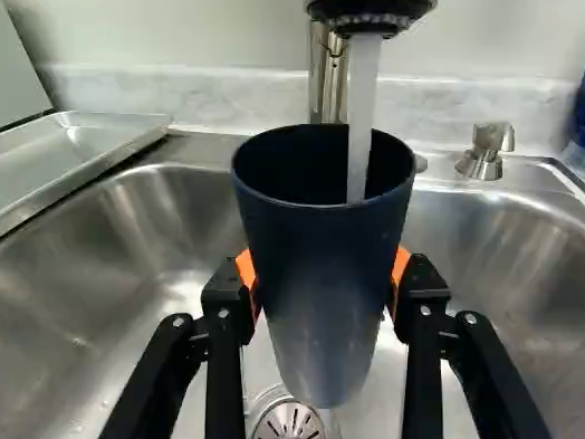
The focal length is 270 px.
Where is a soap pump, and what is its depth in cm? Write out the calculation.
Pixel: (481, 153)
Edge pixels: (474, 179), (499, 122)
Size in the image = √((499 − 474)² + (179 − 122)²) = 62 px
Actual size ≈ 7.1 cm
Depth = focal length × actual size ÷ size in the image = 270 × 7.1 ÷ 62 = 30.9 cm
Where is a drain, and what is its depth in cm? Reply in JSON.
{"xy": [289, 430], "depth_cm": 30.2}
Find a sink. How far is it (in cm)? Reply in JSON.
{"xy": [55, 309], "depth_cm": 27.9}
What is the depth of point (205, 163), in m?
0.359
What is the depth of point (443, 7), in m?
0.340
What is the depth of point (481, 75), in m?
0.370
